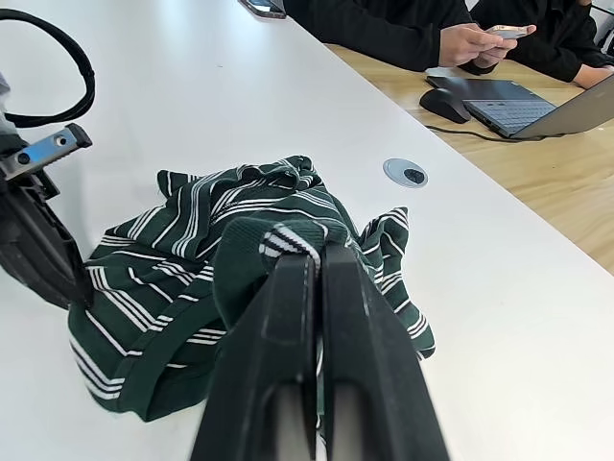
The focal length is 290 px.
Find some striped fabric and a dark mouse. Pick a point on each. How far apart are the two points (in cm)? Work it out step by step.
Striped fabric: at (177, 273), depth ≈ 20.8 cm
Dark mouse: at (439, 101), depth ≈ 56.9 cm
Gap in the image plane ≈ 45.6 cm
Depth gap = 56.9 - 20.8 = 36.1 cm
Straight-line distance = sqrt(gap in the image plane^2 + depth gap^2) = sqrt(45.6^2 + 36.1^2) = 58.2 cm
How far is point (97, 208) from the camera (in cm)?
24.8
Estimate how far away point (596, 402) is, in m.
0.226
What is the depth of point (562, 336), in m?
0.262
